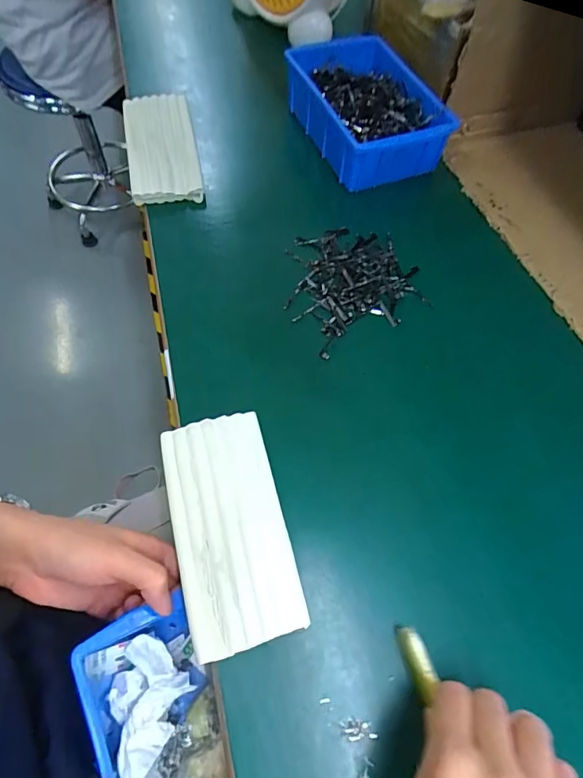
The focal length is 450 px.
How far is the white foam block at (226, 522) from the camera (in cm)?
32.9
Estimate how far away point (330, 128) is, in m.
0.50
